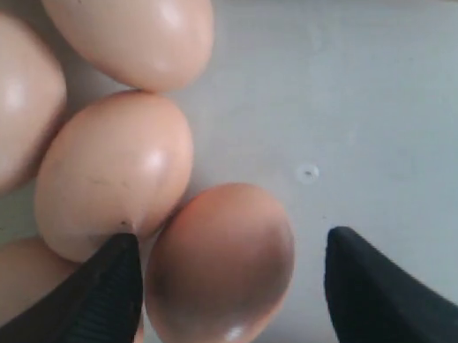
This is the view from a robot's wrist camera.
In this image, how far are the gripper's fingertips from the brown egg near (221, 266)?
0.006 m.
